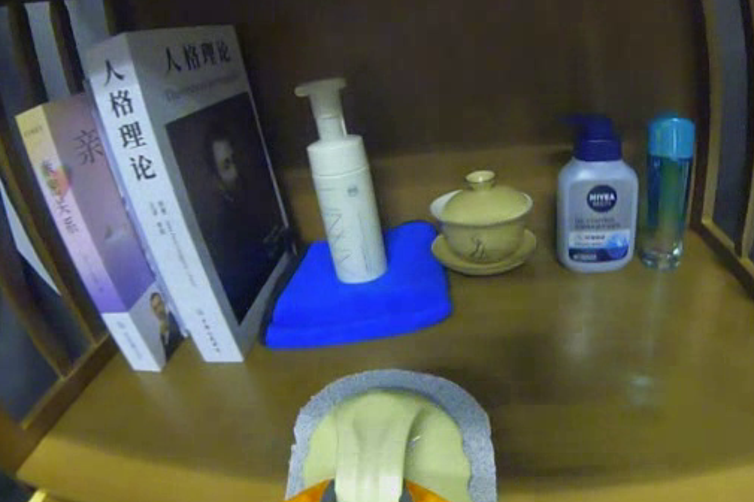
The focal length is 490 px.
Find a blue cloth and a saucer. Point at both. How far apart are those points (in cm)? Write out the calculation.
Blue cloth: pixel (330, 313), depth ≈ 35.2 cm
Saucer: pixel (457, 263), depth ≈ 38.6 cm
Offset in the image plane ≈ 10.7 cm
Depth offset = 38.6 − 35.2 = 3.4 cm
Total distance = √(offset in the image plane² + depth offset²) = √(10.7² + 3.4²) = 11.2 cm
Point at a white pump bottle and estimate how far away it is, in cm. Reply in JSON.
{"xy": [338, 151], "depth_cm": 34.5}
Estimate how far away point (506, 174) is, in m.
0.423
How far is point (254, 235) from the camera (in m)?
0.388
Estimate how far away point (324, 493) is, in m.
0.124
